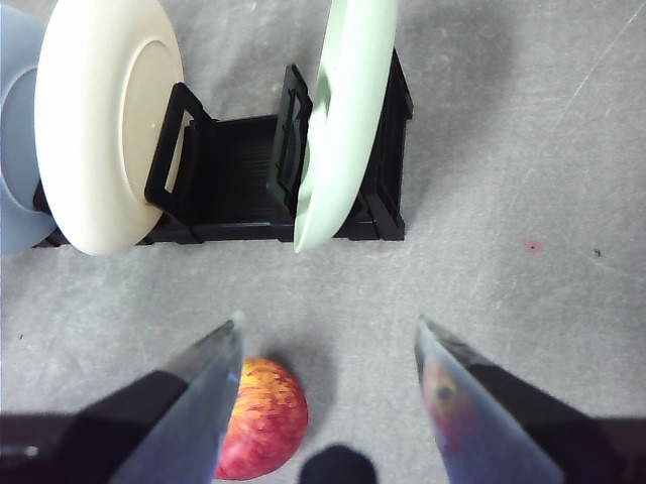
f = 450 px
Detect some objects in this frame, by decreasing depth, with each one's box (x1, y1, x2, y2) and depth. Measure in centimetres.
- light blue plate: [0, 5, 56, 254], 36.7 cm
- red apple: [216, 358, 309, 480], 26.1 cm
- cream plate: [34, 0, 183, 254], 26.0 cm

